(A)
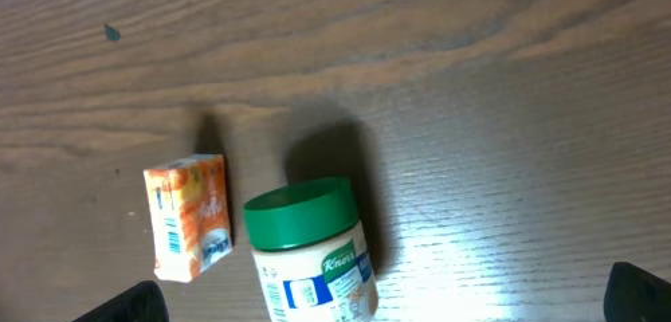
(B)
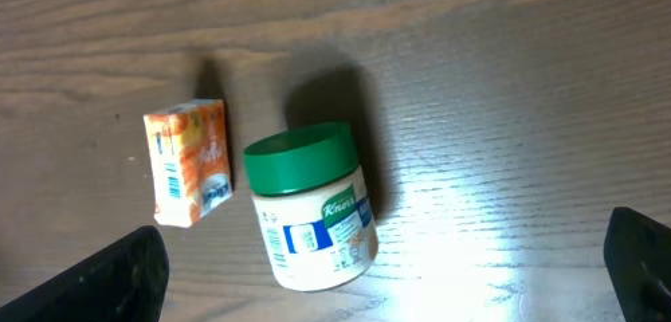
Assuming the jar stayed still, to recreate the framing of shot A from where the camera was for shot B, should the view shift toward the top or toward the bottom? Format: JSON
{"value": "toward the top"}

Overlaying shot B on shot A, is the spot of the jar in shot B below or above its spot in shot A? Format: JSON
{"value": "above"}

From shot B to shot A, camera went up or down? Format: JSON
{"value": "up"}

